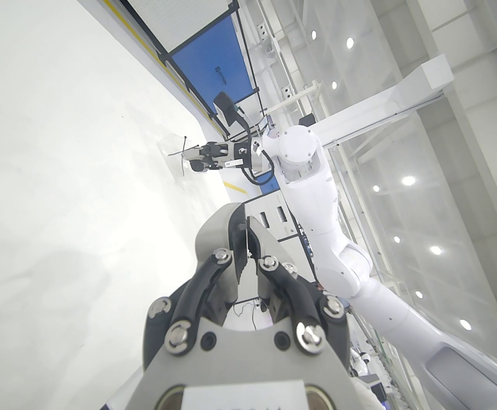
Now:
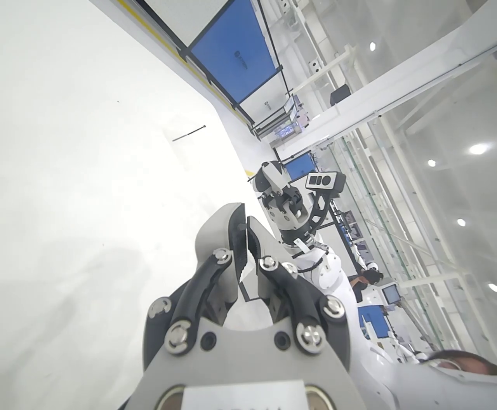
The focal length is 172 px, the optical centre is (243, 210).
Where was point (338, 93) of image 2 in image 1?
[305, 120]
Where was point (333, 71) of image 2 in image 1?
[302, 100]
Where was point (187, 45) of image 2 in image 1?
[168, 51]
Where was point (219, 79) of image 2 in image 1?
[197, 87]
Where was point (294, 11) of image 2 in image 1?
[271, 40]
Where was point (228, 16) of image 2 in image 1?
[212, 35]
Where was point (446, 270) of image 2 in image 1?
[385, 279]
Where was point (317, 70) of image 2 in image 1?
[288, 95]
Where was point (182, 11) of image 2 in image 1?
[167, 20]
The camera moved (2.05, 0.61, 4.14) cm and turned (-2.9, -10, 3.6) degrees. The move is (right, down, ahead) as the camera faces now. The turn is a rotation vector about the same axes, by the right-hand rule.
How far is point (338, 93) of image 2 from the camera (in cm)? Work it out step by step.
Match in image 1: (305, 120)
Lens distortion: small
With the camera's turn undone = (305, 120) rotated by (2.9, 10, -3.6) degrees = (337, 95)
Shift in y = 95 − 93 = 2 px, too small to triangulate
Depth ≈ 281.4 cm
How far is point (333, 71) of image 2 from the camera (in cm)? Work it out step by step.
Match in image 1: (302, 100)
Lens distortion: small
With the camera's turn undone = (302, 100) rotated by (2.9, 10, -3.6) degrees = (333, 73)
Shift in y = 73 − 71 = 2 px, too small to triangulate
Depth ≈ 348.9 cm
